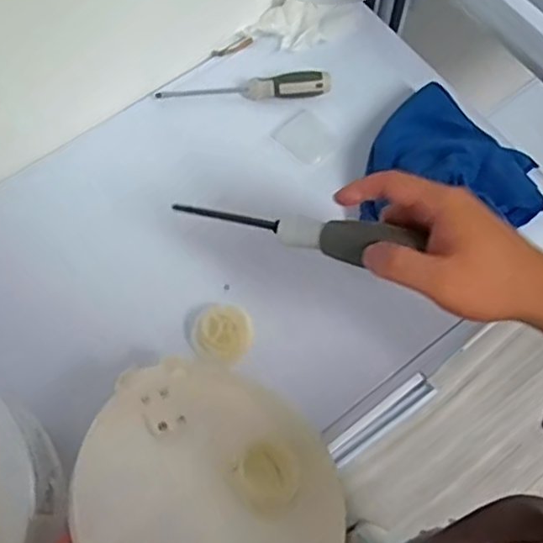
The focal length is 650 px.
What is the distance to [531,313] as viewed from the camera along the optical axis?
38.6 cm

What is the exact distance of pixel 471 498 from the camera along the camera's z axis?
147.8cm

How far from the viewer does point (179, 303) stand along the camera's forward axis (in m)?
0.627

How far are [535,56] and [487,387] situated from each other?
3.178 feet

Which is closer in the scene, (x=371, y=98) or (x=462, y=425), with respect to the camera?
(x=371, y=98)

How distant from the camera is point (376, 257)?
1.362ft

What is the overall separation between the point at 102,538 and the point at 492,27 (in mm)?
560

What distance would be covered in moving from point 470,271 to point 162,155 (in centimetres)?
38.7

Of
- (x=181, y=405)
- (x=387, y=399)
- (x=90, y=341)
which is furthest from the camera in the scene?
(x=387, y=399)

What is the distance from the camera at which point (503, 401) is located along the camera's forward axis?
1425 millimetres

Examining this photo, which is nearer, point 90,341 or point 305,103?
point 90,341

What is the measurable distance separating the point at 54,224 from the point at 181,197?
5.19 inches

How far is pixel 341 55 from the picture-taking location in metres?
0.700

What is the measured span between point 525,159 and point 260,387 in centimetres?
36.3

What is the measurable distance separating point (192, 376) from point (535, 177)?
0.406 meters

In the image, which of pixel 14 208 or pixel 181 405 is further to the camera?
pixel 14 208

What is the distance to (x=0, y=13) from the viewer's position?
0.746 m

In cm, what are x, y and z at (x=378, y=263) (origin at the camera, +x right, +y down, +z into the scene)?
(6.8, -0.5, 41.3)

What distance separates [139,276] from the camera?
639 millimetres

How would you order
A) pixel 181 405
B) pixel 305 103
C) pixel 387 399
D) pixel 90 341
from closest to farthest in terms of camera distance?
pixel 181 405
pixel 90 341
pixel 305 103
pixel 387 399

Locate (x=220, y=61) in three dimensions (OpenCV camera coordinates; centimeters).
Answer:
(-5.8, -24.0, 73.0)

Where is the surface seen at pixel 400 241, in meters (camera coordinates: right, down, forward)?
(0.083, -0.019, 0.415)

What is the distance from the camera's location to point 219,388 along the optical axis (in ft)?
1.799
